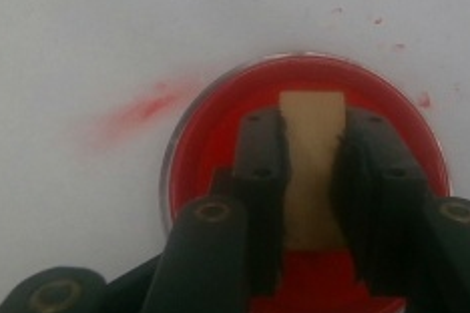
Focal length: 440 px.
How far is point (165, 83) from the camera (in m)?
0.14
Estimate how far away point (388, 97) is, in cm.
12.5
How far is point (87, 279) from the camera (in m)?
0.06
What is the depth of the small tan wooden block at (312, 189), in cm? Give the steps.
Physical size ≈ 3.7 cm
Endpoints: (312, 93), (312, 249)
Size in the image = 249 − 93 = 156 px
Distance from the camera = focal length × physical size / size in the image = 440 × 3.7 / 156 = 10.4 cm
